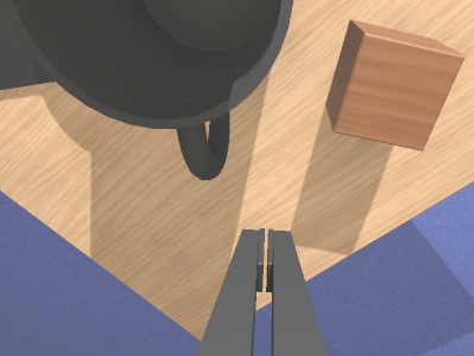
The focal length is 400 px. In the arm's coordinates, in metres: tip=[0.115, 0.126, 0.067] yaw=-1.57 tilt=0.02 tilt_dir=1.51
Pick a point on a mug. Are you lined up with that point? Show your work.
Mug: at (151, 19)
Spot straight below the gripper: (275, 95)
Gap right in the picture: about -0.062 m
Gap up in the picture: about 0.037 m
Picture right, in the arm's axes = (cos(yaw), sin(yaw)) = (cos(-1.57), sin(-1.57)) = (0.001, -1.000)
Picture up, in the arm's axes = (-sin(yaw), cos(yaw)) = (1.000, 0.001)
Move = gap right * picture right + gap up * picture up = -0.062 * (0.001, -1.000) + 0.037 * (1.000, 0.001) = (0.037, 0.062) m
Goal = tip + move = (0.115, 0.126) + (0.037, 0.062) = (0.152, 0.188) m
Distance to move = sqrt(0.037^2 + 0.062^2) = 0.072 m
Lined up (within 0.02 m)? 0.072 >= 0.02, so no
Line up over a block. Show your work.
Block: at (390, 85)
Spot straight below the gripper: (275, 95)
Gap right in the picture: about 0.049 m
Gap up in the picture: about 0.019 m
Picture right, in the arm's axes = (cos(yaw), sin(yaw)) = (cos(-1.57), sin(-1.57)) = (0.001, -1.000)
Picture up, in the arm's axes = (-sin(yaw), cos(yaw)) = (1.000, 0.001)
Move = gap right * picture right + gap up * picture up = 0.049 * (0.001, -1.000) + 0.019 * (1.000, 0.001) = (0.019, -0.049) m
Goal = tip + move = (0.115, 0.126) + (0.019, -0.049) = (0.134, 0.077) m
Distance to move = sqrt(0.019^2 + (-0.049)^2) = 0.053 m
Lined up already (within 0.02 m)? 0.053 >= 0.02, so no
